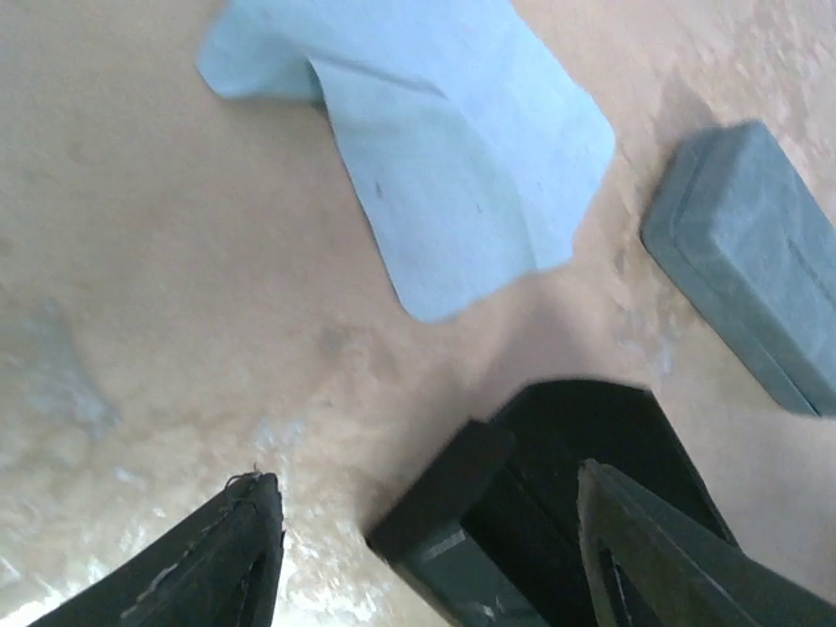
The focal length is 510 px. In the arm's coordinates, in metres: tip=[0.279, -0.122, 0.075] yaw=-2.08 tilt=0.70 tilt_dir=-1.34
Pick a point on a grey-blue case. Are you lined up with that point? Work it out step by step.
Grey-blue case: at (736, 227)
Going straight down, the gripper lands at: (311, 432)
Gap right in the image ~ 0.161 m
Gap up in the image ~ 0.067 m
Image right, in the arm's axes = (cos(yaw), sin(yaw)) = (cos(-2.08), sin(-2.08)) = (-0.487, -0.873)
Image up, in the arm's axes = (-sin(yaw), cos(yaw)) = (0.873, -0.487)
Move = gap right * image right + gap up * image up = 0.161 * (-0.487, -0.873) + 0.067 * (0.873, -0.487) = (-0.020, -0.173) m
Target = tip + move = (0.279, -0.122) + (-0.020, -0.173) = (0.259, -0.295) m
Length of the move = sqrt((-0.020)**2 + (-0.173)**2) = 0.174 m
Lined up (within 0.02 m)? 0.174 >= 0.02, so no
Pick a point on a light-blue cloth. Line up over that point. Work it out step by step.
Light-blue cloth: at (477, 153)
Going straight down, the gripper lands at: (311, 432)
Gap right in the image ~ 0.059 m
Gap up in the image ~ 0.090 m
Image right, in the arm's axes = (cos(yaw), sin(yaw)) = (cos(-2.08), sin(-2.08)) = (-0.487, -0.873)
Image up, in the arm's axes = (-sin(yaw), cos(yaw)) = (0.873, -0.487)
Move = gap right * image right + gap up * image up = 0.059 * (-0.487, -0.873) + 0.090 * (0.873, -0.487) = (0.050, -0.095) m
Target = tip + move = (0.279, -0.122) + (0.050, -0.095) = (0.329, -0.217) m
Length of the move = sqrt(0.050**2 + (-0.095)**2) = 0.107 m
Lined up before moving (within 0.02 m)? 0.107 >= 0.02, so no
